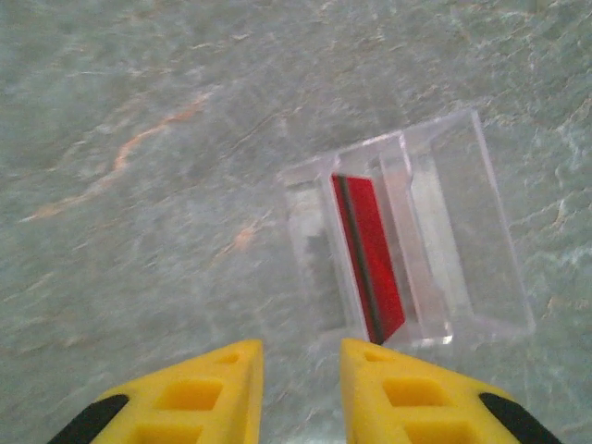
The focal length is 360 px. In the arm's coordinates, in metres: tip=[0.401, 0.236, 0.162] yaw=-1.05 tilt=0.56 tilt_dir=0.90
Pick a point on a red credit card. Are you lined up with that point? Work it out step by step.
Red credit card: pixel (370, 254)
Going straight down, the gripper lands at: (351, 287)
Error right in the image ≈ 0.014 m
Error up in the image ≈ 0.022 m
Image right, in the arm's axes = (cos(yaw), sin(yaw)) = (cos(-1.05), sin(-1.05)) = (0.498, -0.867)
Image up, in the arm's axes = (-sin(yaw), cos(yaw)) = (0.867, 0.498)
Move = error right * image right + error up * image up = 0.014 * (0.498, -0.867) + 0.022 * (0.867, 0.498) = (0.026, -0.001) m
Target = tip + move = (0.401, 0.236) + (0.026, -0.001) = (0.427, 0.235) m
Length of the move = sqrt(0.026^2 + (-0.001)^2) = 0.026 m
Lined up (within 0.02 m)? 0.026 >= 0.02, so no
